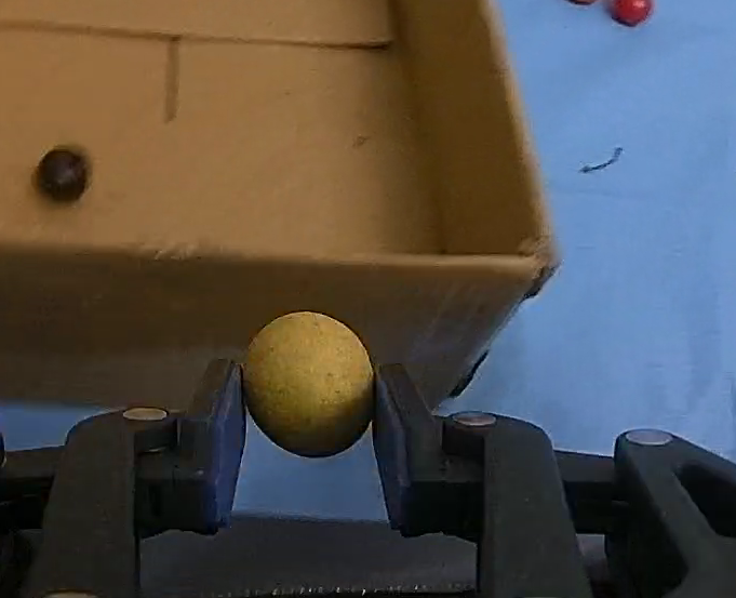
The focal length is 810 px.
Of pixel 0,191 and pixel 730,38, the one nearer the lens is pixel 0,191.
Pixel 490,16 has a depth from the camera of 34 cm.
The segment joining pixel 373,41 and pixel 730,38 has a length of 32 cm.
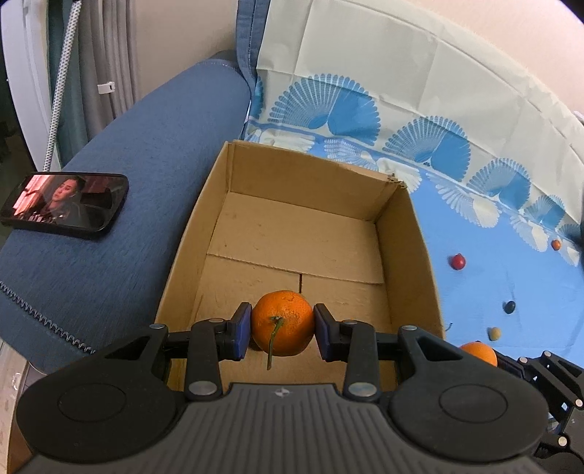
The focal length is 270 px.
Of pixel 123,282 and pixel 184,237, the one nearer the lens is pixel 123,282.
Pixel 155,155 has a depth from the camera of 29 cm.
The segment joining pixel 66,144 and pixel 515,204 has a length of 141 cm.
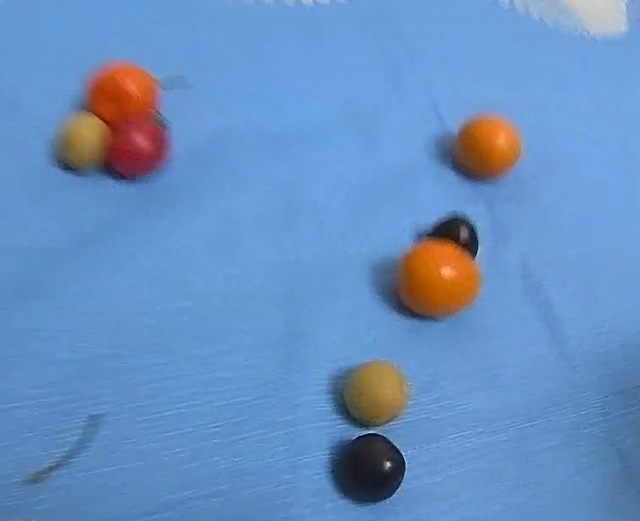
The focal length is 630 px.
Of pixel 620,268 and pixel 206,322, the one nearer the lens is pixel 206,322.
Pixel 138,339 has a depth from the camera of 24 cm.
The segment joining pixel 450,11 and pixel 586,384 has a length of 31 cm.
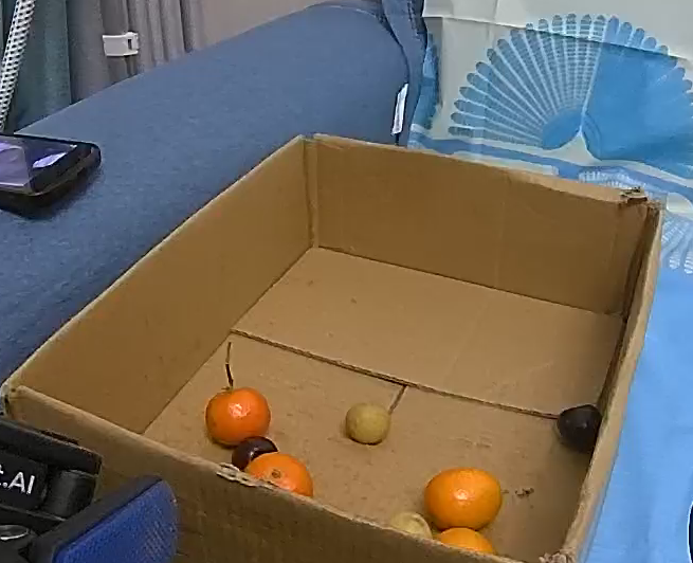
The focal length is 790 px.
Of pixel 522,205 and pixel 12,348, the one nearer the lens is pixel 12,348.
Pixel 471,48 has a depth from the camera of 81 cm.
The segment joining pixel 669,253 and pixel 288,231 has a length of 35 cm.
